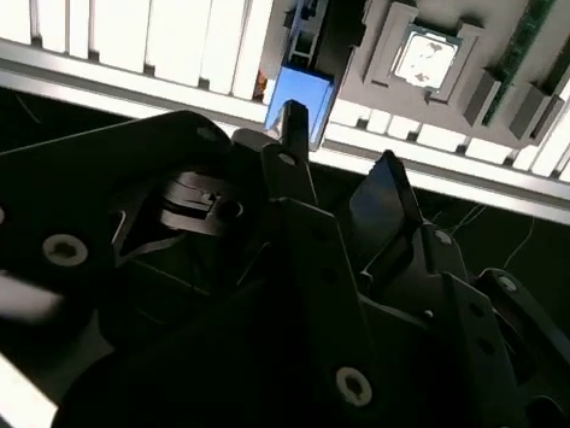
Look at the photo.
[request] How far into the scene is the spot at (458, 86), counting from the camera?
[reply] The depth is 0.313 meters.
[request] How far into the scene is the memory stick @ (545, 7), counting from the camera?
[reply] The depth is 0.269 meters.
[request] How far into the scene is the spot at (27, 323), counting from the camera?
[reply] The depth is 0.067 meters.
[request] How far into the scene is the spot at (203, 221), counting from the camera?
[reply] The depth is 0.108 meters.
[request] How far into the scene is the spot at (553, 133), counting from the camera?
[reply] The depth is 0.345 meters.
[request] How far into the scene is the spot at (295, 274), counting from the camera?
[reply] The depth is 0.080 meters.
